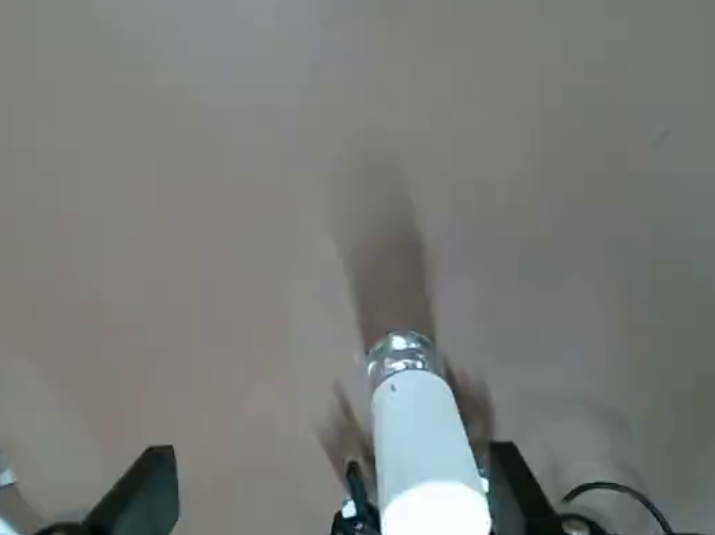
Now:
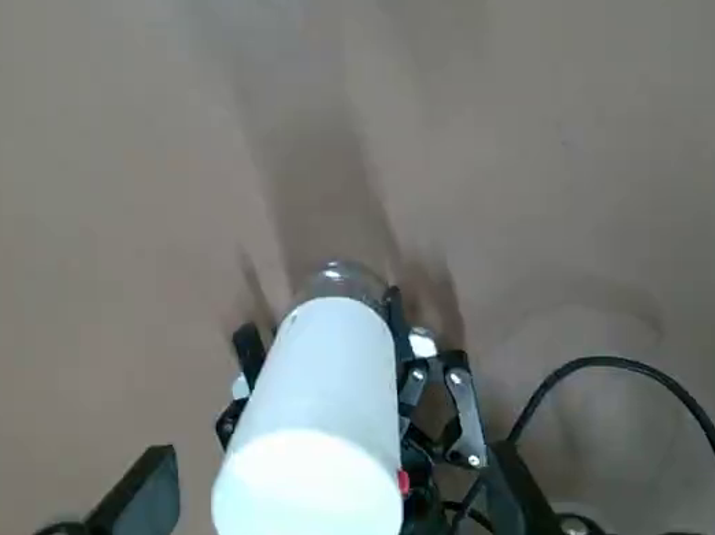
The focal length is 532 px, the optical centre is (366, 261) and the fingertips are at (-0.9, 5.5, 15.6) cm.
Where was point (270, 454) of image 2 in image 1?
[410, 507]
